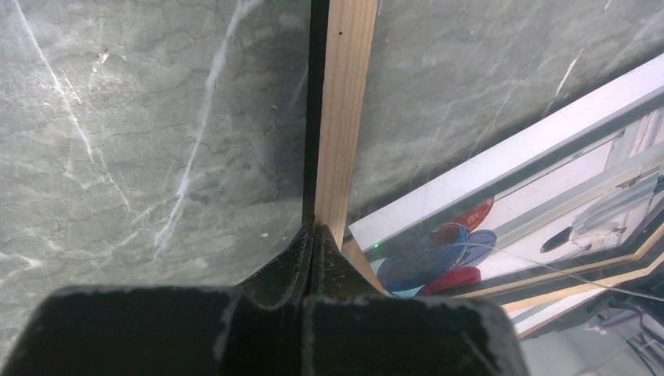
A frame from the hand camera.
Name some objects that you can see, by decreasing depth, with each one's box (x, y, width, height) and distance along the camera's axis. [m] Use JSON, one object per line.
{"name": "red slipper", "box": [416, 266, 65, 30], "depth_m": 0.257}
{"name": "white frame", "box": [349, 55, 315, 196], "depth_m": 0.188}

